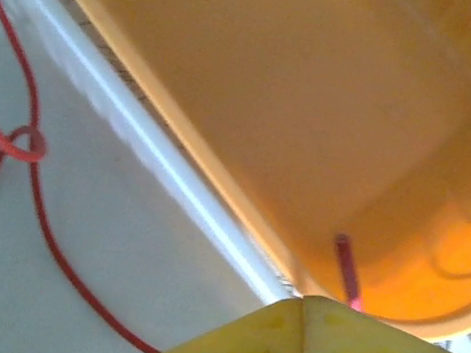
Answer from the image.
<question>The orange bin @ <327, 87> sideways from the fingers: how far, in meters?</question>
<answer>right 0.013 m</answer>
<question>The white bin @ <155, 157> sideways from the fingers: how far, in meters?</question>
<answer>left 0.044 m</answer>
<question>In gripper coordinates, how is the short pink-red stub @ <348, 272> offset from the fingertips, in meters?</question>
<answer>right 0.020 m; down 0.054 m; forward 0.080 m</answer>
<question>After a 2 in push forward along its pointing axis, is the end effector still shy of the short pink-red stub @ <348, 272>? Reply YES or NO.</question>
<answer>YES</answer>
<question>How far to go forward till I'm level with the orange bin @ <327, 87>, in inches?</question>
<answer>5.5 in</answer>
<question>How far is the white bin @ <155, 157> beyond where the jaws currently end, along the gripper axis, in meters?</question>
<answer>0.051 m</answer>
